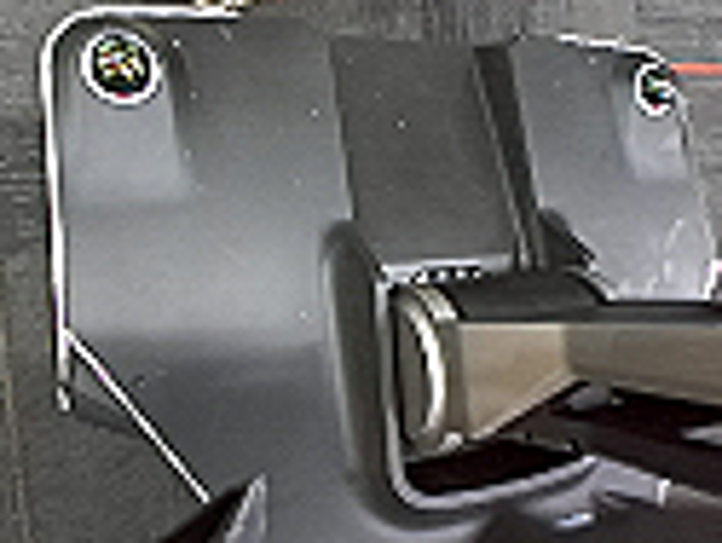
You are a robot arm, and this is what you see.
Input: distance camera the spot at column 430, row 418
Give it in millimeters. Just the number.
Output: 348
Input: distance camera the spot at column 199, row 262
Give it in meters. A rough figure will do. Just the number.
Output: 0.38
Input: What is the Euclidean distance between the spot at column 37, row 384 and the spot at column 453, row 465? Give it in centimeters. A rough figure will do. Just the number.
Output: 48
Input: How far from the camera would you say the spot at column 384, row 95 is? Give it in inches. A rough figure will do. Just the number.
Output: 20
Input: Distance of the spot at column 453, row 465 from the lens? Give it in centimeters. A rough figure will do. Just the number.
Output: 46
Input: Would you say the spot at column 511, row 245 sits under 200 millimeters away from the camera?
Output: No
